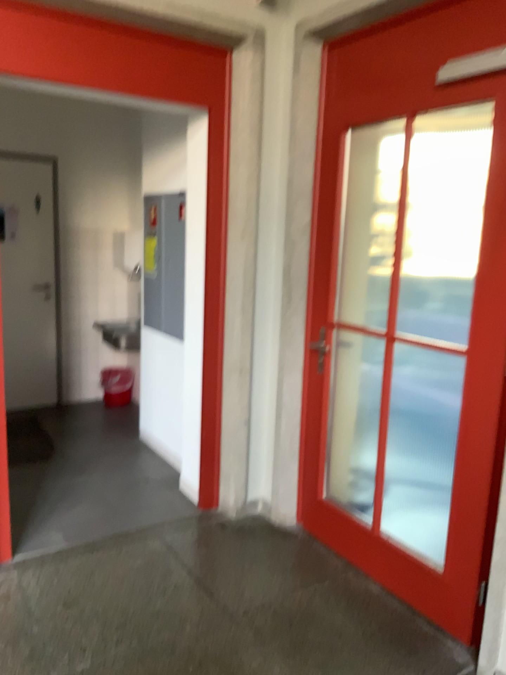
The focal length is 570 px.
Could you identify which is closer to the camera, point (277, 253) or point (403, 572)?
point (403, 572)

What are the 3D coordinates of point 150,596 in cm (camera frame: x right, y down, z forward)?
(-43, 107, 234)

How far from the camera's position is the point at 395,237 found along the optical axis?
2297 millimetres

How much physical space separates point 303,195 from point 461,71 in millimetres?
973

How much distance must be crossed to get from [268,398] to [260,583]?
3.10ft

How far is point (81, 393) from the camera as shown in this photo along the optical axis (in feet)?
16.3

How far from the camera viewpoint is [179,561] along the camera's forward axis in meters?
2.59

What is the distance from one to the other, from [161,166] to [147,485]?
6.48ft

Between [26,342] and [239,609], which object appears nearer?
[239,609]

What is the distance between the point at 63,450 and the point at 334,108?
2.74 m

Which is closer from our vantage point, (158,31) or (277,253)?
(158,31)

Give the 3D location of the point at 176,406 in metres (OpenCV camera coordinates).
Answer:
(-0.48, 0.44, 3.53)

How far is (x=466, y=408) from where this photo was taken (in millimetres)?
2039

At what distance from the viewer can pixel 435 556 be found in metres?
2.27

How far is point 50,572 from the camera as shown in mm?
2480

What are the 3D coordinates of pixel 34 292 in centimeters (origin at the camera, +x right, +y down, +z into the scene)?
(-178, -35, 461)

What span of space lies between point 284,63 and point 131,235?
8.30ft

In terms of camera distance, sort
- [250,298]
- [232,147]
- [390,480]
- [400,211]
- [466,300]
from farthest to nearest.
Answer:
[250,298] → [232,147] → [390,480] → [400,211] → [466,300]

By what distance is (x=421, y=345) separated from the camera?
222cm

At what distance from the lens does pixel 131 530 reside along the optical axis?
2.84 meters

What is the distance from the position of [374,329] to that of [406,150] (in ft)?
2.86

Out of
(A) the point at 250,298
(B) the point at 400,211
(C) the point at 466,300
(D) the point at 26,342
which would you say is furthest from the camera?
(D) the point at 26,342

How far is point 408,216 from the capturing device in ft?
7.40
